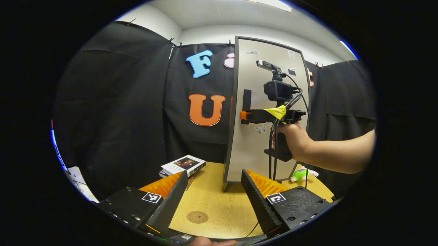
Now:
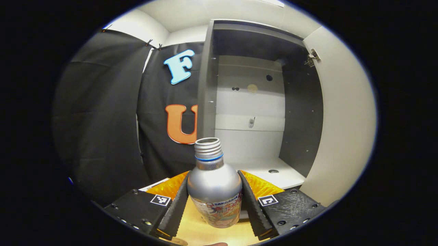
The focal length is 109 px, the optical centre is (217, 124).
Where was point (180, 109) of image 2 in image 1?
[201, 98]
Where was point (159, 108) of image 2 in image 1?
[183, 96]
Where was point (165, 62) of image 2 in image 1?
[187, 59]
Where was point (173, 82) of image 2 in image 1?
[195, 76]
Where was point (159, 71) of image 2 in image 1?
[181, 66]
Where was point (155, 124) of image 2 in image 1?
[179, 109]
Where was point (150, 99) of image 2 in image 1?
[174, 90]
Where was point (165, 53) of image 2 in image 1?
[186, 51]
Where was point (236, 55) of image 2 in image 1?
hidden
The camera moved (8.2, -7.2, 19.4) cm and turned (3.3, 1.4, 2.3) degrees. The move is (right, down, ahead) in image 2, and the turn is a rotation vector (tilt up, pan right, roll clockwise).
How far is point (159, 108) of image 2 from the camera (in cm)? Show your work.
Match in image 1: (183, 96)
Lens distortion: too large to triangulate
Depth ≈ 67.4 cm
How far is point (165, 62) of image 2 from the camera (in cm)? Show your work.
Match in image 1: (187, 59)
Lens distortion: too large to triangulate
Depth ≈ 67.7 cm
